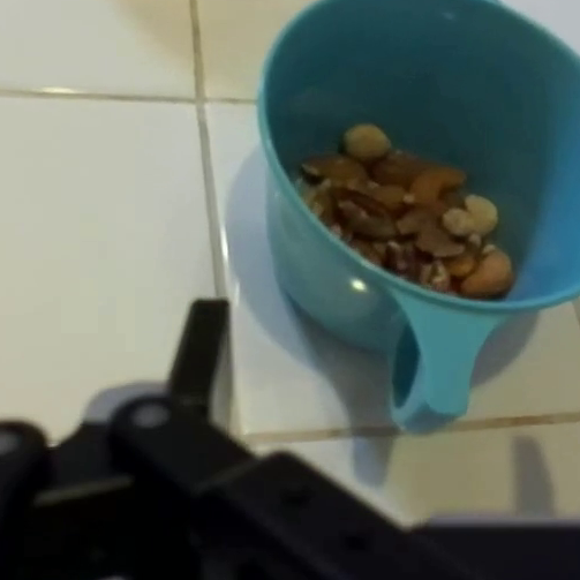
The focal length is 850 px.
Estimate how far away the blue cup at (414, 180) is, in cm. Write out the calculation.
True span ≈ 10.0 cm
Endpoints: (289, 300), (561, 42)
Apparent span = sqrt((561 - 289)^2 + (300 - 42)^2) = 375 px
Distance from the camera = focal length * true span / apparent span = 850 * 10.0 / 375 = 22.7 cm
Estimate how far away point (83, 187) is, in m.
0.24
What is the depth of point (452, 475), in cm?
22.1
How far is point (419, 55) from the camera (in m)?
0.24
